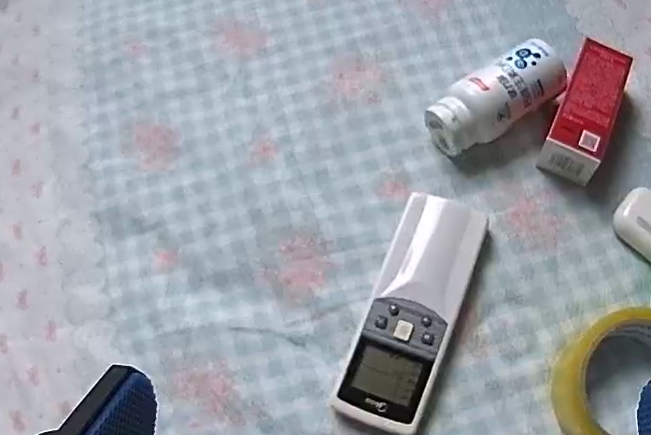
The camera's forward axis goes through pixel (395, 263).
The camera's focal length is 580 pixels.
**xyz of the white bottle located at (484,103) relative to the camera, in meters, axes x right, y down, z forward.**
(0.058, -0.073, 0.392)

